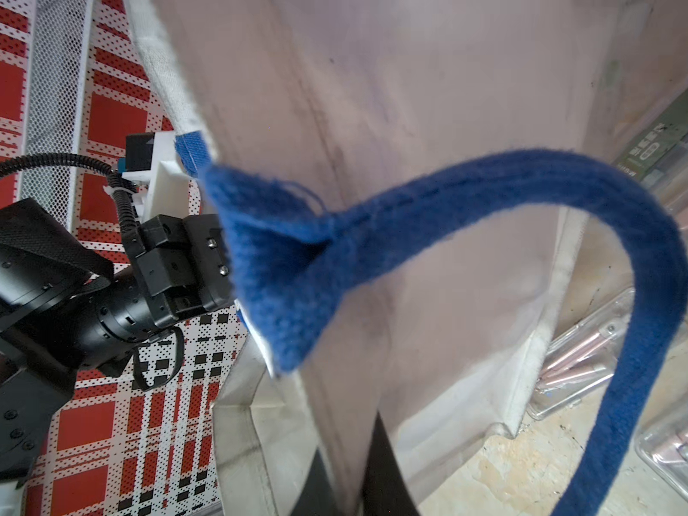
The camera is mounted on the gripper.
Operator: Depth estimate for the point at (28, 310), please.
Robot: 19.1 cm
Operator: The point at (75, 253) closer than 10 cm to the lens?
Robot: no
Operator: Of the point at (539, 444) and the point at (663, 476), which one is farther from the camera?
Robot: the point at (539, 444)
